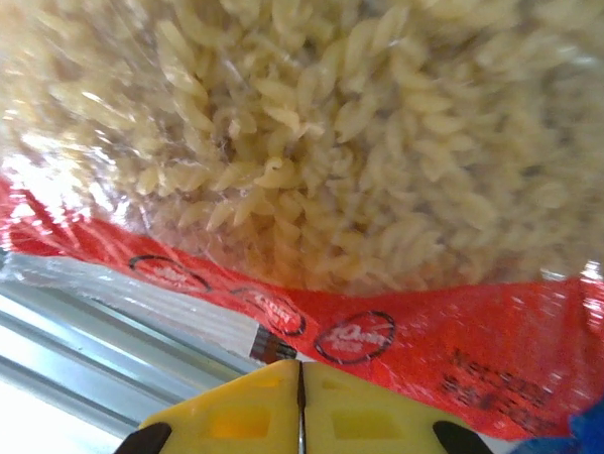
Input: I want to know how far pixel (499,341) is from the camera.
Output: 3.8 in.
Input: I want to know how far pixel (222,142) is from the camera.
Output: 3.0 in.
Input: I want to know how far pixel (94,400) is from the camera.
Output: 7.2 in.
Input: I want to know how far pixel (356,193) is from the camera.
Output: 3.3 in.
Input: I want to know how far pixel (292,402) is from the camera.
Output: 2.7 in.
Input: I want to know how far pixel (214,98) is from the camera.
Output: 2.8 in.
